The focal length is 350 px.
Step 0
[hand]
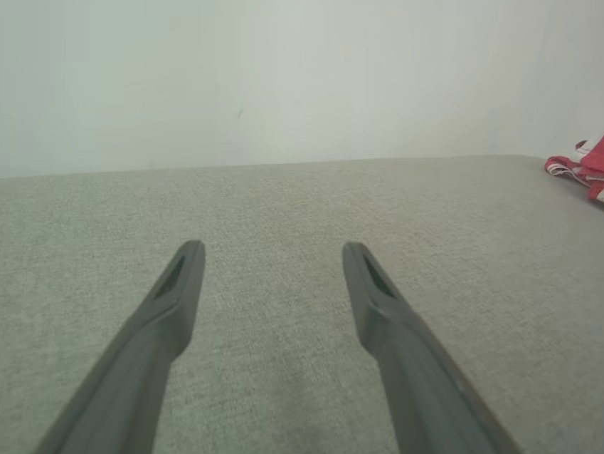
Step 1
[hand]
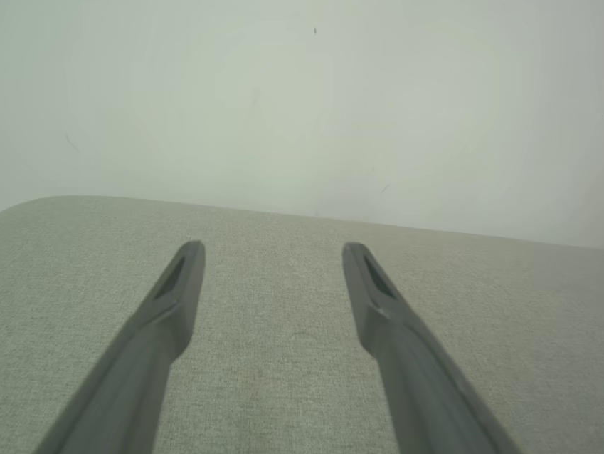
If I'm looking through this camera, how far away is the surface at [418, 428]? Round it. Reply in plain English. The distance between the lens and the surface at [418, 428] is 6 cm.
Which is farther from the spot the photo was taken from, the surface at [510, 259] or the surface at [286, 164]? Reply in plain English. Of the surface at [510, 259] and the surface at [286, 164], the more remote from the camera is the surface at [286, 164].
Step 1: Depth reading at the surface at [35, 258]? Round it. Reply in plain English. From the look of it, the surface at [35, 258] is 30 cm from the camera.
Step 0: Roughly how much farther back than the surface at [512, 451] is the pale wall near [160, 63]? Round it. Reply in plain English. The depth of the pale wall near [160, 63] exceeds that of the surface at [512, 451] by 35 cm.
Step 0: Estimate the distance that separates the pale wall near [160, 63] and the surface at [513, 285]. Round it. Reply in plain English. The pale wall near [160, 63] and the surface at [513, 285] are 42 cm apart.
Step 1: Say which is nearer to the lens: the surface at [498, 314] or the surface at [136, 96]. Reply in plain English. Checking the surface at [498, 314] against the surface at [136, 96], the one with less depth is the surface at [498, 314].
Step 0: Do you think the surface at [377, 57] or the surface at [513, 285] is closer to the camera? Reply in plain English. The surface at [377, 57] and the surface at [513, 285] differ in depth, and the closer of them is the surface at [513, 285].
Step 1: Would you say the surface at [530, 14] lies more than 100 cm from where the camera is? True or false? False.
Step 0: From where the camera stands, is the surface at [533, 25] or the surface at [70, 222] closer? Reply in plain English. Of the surface at [533, 25] and the surface at [70, 222], the one in front from the camera's view is the surface at [70, 222].
